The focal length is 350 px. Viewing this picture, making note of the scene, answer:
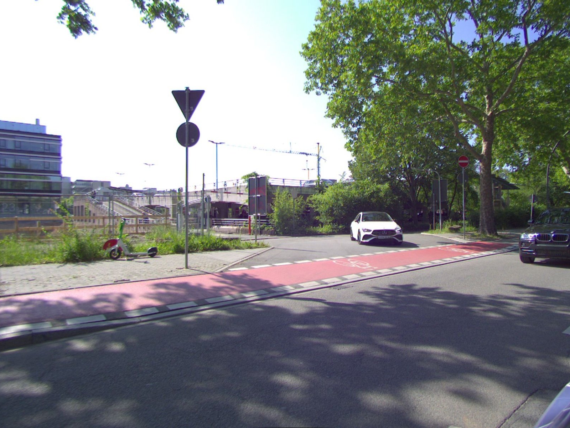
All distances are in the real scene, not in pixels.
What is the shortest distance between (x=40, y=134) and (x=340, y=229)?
7616 centimetres

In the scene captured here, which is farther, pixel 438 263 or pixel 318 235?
pixel 318 235

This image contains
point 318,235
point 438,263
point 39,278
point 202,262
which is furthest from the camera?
point 318,235

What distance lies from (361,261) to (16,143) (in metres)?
91.5

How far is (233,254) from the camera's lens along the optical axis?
11.2 meters

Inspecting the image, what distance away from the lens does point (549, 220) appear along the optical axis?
11972mm

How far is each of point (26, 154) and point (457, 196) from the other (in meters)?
81.0

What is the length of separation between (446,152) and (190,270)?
28722 millimetres

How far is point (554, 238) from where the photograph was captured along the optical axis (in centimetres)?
985

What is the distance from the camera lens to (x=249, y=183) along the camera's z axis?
1466 centimetres

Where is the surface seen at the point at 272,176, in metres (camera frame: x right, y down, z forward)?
(-1.00, -2.93, 28.48)

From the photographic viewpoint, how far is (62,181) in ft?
254

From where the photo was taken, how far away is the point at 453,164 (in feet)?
105

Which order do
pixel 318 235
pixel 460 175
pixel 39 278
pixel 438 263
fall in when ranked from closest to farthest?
pixel 39 278, pixel 438 263, pixel 318 235, pixel 460 175

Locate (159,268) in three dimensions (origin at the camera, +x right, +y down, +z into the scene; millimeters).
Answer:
(-3034, 1264, 8646)

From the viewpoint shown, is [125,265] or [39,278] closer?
[39,278]

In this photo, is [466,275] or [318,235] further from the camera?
[318,235]

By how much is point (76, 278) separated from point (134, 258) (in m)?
3.11

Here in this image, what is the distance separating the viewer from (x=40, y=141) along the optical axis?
7515 centimetres

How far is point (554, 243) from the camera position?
9790 mm

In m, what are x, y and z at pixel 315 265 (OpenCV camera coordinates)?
(0.82, 1.32, 9.49)

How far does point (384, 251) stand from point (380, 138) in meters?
16.1

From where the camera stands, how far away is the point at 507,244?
15.9 m
